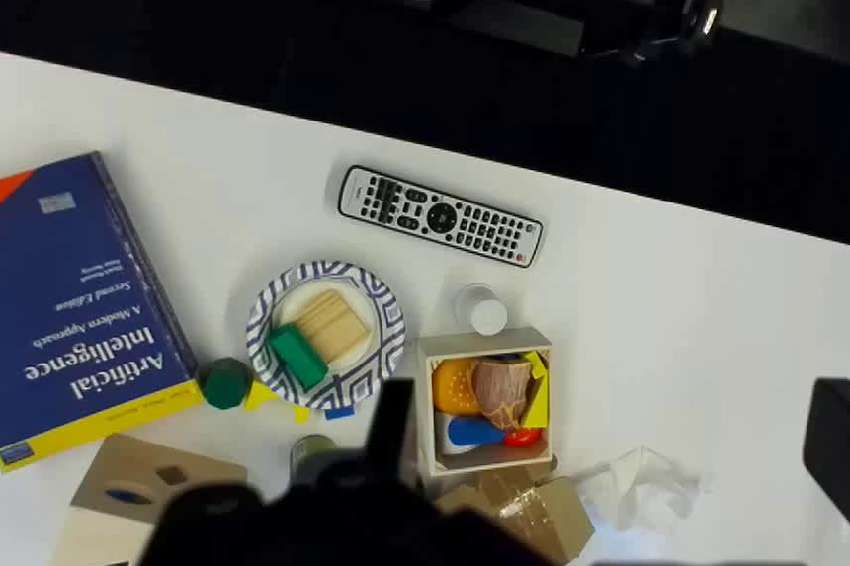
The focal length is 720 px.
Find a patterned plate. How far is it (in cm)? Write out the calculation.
Location: (382, 313)
Endpoints: (269, 390), (379, 277)
Size in pixels = √((379 − 269)² + (390 − 277)²) = 158 px
True size ≈ 15.5 cm
Depth = focal length × true size / size in pixels = 720 × 15.5 / 158 = 70.6 cm
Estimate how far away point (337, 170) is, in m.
0.702
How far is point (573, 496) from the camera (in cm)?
82.6
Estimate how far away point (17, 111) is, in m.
0.622
